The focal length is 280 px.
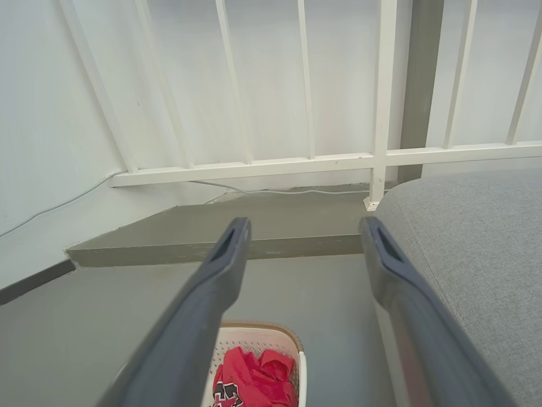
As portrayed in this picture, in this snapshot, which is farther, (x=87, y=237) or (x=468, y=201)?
(x=87, y=237)

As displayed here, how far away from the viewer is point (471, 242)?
322mm

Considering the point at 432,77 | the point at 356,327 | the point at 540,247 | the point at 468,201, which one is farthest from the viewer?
the point at 432,77

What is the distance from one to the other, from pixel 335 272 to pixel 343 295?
0.086m

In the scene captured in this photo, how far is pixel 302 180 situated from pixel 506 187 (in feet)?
2.506

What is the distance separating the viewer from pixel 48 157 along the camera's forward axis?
0.827 meters

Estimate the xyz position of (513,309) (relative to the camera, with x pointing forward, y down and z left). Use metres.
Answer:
(0.238, 0.102, -0.231)

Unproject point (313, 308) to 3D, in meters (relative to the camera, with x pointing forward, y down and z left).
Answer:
(0.682, 0.260, -0.106)

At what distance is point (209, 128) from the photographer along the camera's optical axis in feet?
3.551

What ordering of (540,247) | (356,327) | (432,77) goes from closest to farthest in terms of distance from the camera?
(540,247)
(356,327)
(432,77)

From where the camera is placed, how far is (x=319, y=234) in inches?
32.23

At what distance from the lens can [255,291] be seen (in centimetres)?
75.9

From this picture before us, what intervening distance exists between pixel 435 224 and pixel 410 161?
1.642 feet

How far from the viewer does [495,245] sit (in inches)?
11.96

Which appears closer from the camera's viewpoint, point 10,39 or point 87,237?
point 10,39

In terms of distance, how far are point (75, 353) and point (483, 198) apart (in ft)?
2.998

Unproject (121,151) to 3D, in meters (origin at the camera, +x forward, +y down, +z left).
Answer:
(0.912, -0.166, 0.473)

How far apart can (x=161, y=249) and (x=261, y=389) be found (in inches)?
22.58

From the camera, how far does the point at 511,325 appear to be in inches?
8.96

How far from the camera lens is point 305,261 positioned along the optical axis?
83.0 cm

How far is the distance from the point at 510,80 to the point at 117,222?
1.375 m

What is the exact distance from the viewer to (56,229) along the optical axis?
0.904 m

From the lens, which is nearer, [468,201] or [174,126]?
[468,201]
